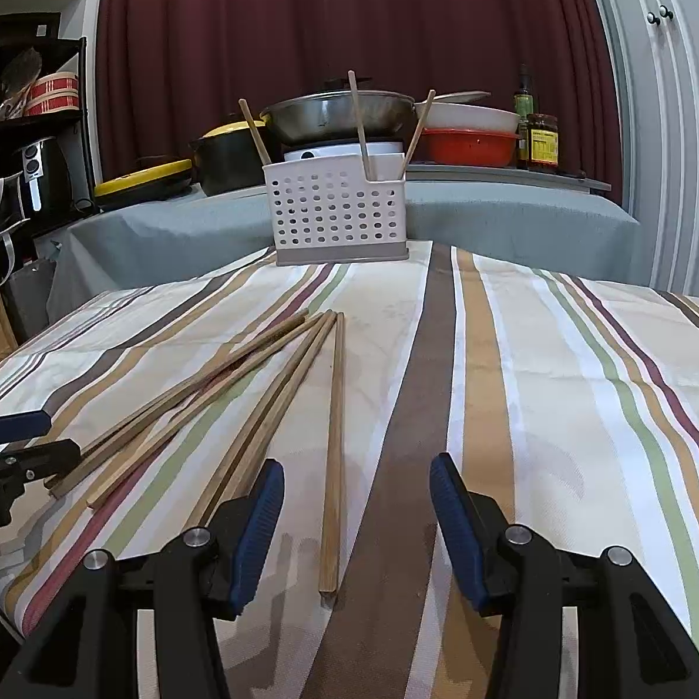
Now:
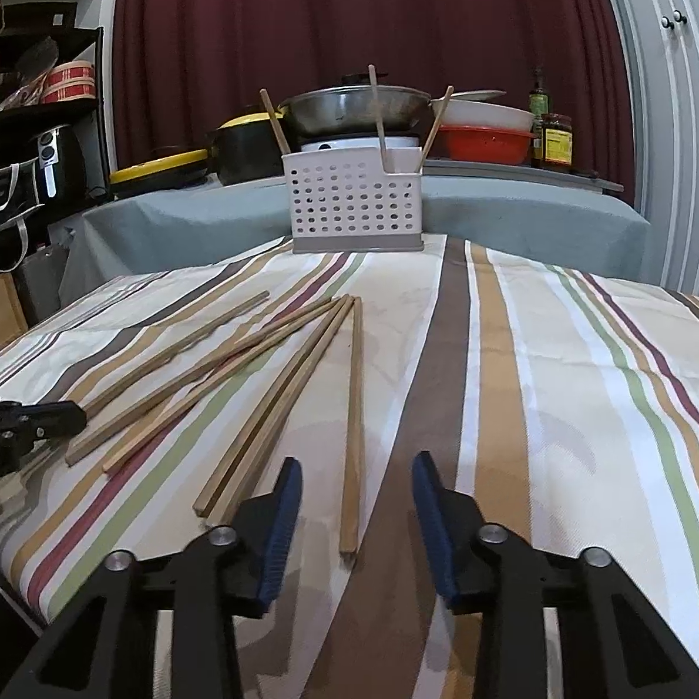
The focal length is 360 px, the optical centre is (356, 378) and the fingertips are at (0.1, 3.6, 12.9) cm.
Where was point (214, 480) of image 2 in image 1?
[195, 515]
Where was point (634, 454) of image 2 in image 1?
[624, 475]
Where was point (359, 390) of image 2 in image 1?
[340, 415]
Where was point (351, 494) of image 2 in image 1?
[331, 530]
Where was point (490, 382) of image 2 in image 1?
[475, 402]
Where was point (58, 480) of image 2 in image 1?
[47, 520]
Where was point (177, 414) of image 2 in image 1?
[160, 443]
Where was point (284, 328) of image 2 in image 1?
[266, 348]
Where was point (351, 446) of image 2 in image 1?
[331, 477]
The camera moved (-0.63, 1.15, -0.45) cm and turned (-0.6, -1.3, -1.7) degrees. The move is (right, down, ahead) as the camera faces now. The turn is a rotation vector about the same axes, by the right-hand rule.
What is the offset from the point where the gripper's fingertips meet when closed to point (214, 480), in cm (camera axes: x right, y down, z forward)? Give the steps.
In image 1: (195, 515)
Lens distortion: too large to triangulate
Estimated depth ~ 14.1 cm
Right of the camera ~ -6.1 cm
Down from the camera ~ 4.4 cm
Offset = (right, down, depth) - fingertips = (-6.1, 4.4, 14.1) - (0.1, 3.6, 12.9) = (-6.2, 0.8, 1.2) cm
Would the fingertips close on that exact spot? no
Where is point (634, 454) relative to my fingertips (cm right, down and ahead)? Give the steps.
In image 1: (624, 475)
Lens distortion: too large to triangulate
Estimated depth ~ 13.7 cm
Right of the camera ~ 13.8 cm
Down from the camera ~ 3.8 cm
Offset = (right, down, depth) - fingertips = (13.8, 3.8, 13.7) - (0.1, 3.6, 12.9) = (13.7, 0.2, 0.8) cm
Would the fingertips close on that exact spot? no
